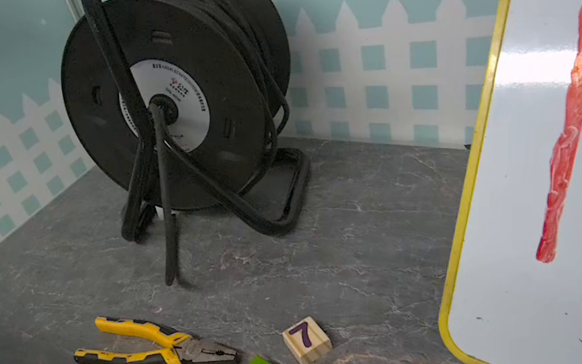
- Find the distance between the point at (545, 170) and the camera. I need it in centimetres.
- 31.1cm
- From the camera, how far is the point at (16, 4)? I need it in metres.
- 0.723m
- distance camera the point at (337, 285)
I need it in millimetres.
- 449mm
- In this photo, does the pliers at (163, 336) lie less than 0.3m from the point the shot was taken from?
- no
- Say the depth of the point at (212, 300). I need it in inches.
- 18.3in
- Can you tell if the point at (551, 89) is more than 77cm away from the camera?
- no
